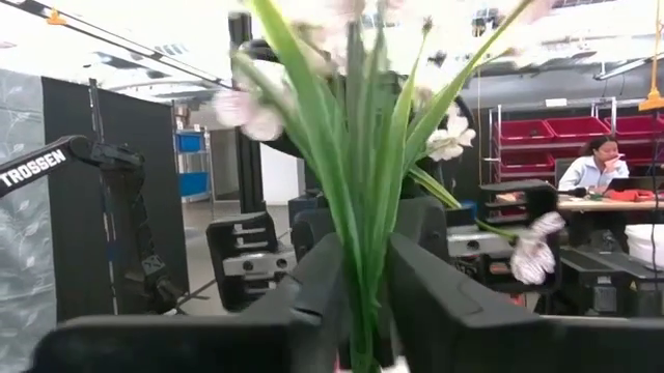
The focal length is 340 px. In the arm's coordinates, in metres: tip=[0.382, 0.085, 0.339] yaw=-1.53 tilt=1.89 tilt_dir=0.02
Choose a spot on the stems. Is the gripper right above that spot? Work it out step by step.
Stems: pixel (362, 280)
Going straight down, the gripper lands at: (366, 244)
Offset right in the picture ≈ -0.002 m
Offset up in the picture ≈ -0.006 m
Picture right, in the arm's axes = (cos(yaw), sin(yaw)) = (cos(-1.53), sin(-1.53)) = (0.041, -0.999)
Picture up, in the arm's axes = (-sin(yaw), cos(yaw)) = (0.999, 0.041)
Move = offset right · picture right + offset up · picture up = -0.002 · (0.041, -0.999) + (-0.006) · (0.999, 0.041) = (-0.006, 0.002) m
Goal = tip + move = (0.382, 0.085) + (-0.006, 0.002) = (0.376, 0.087) m
Distance to move = √((-0.006)² + 0.002²) = 0.006 m
Lined up (within 0.02 m)? 0.006 < 0.02, so yes
